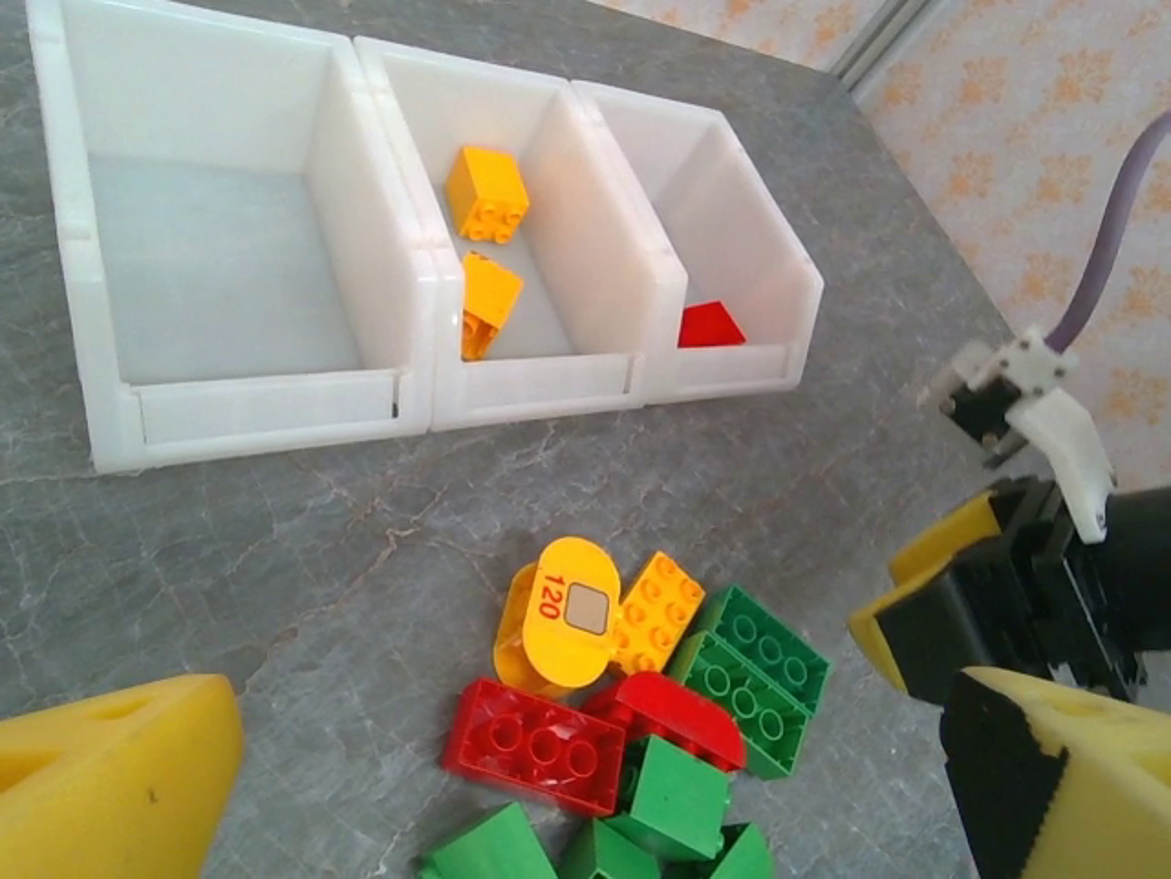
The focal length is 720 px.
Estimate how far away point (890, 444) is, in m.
0.508
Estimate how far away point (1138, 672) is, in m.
0.249
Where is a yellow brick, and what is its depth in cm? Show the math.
Pixel: (485, 187)
Opposite edges: (487, 151), (487, 238)
Span in the image = 238 - 151 = 87 px
Real span: about 4.8 cm
Depth = focal length * real span / span in the image = 720 * 4.8 / 87 = 39.7 cm
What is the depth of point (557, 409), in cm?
34.1
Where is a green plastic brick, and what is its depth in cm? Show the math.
Pixel: (771, 718)
Opposite edges: (682, 645), (795, 759)
Span in the image = sqrt((795 - 682)^2 + (759 - 645)^2) = 161 px
Real span: about 6.9 cm
Depth = focal length * real span / span in the image = 720 * 6.9 / 161 = 30.9 cm
